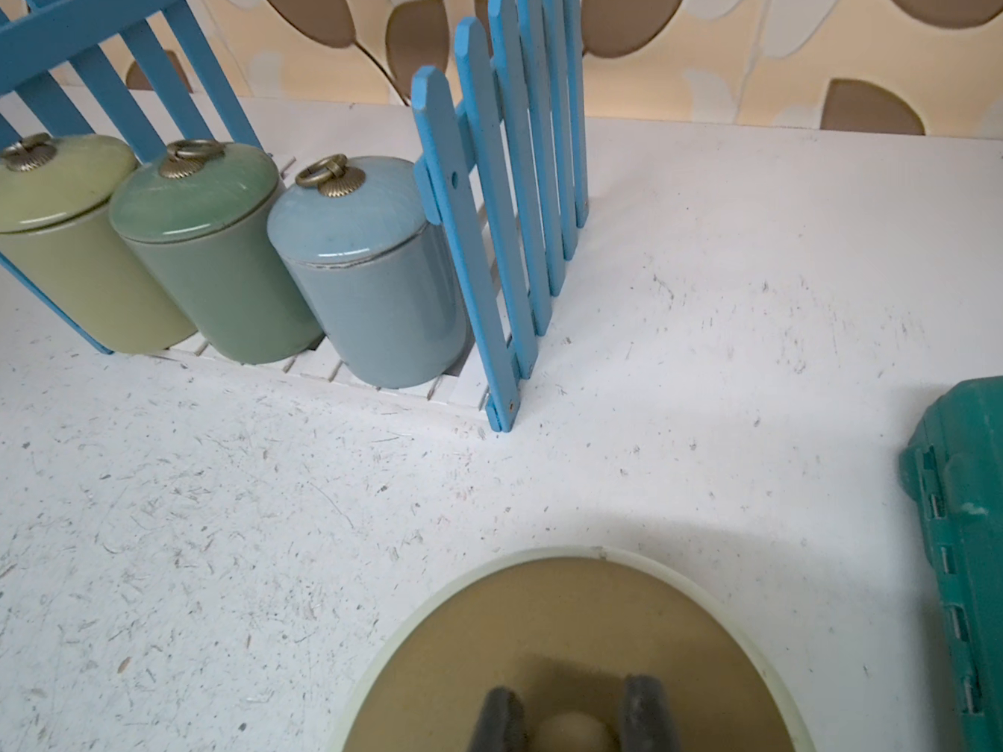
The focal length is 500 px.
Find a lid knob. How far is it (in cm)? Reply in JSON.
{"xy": [330, 173], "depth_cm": 22.6}
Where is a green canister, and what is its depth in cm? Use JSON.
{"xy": [191, 207], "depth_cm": 23.9}
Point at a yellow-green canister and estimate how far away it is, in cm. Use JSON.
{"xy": [37, 201], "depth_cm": 24.5}
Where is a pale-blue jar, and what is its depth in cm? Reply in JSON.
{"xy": [355, 239], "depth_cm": 22.1}
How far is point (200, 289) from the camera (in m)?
0.259
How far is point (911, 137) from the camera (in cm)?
46.0
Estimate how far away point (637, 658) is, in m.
0.117
